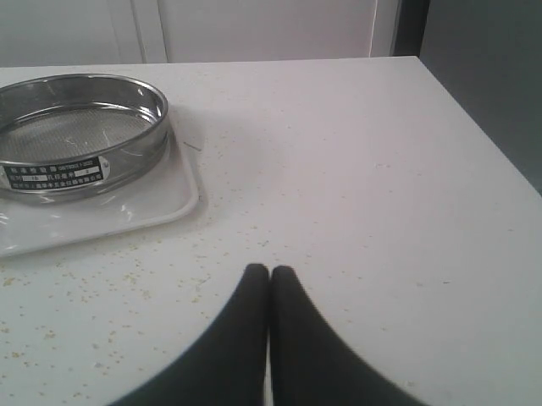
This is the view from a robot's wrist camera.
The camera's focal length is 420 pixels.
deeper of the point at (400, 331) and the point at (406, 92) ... The point at (406, 92).
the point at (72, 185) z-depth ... 37.1 cm.
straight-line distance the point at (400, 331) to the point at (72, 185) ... 29.3 cm.
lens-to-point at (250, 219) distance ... 37.7 cm.
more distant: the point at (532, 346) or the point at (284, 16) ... The point at (284, 16).
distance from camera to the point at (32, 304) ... 31.0 cm.
